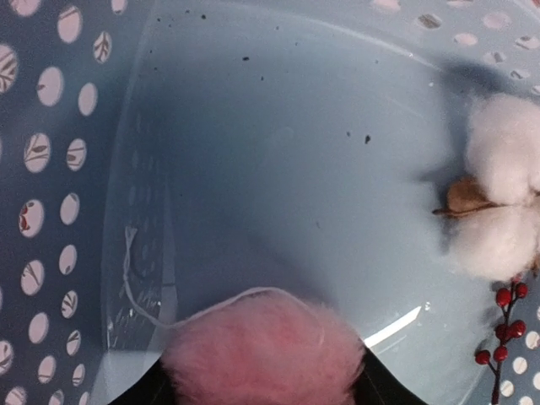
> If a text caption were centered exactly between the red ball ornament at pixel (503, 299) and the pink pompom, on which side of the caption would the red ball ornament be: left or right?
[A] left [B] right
[B]
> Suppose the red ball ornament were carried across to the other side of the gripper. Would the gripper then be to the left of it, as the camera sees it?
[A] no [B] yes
[A]
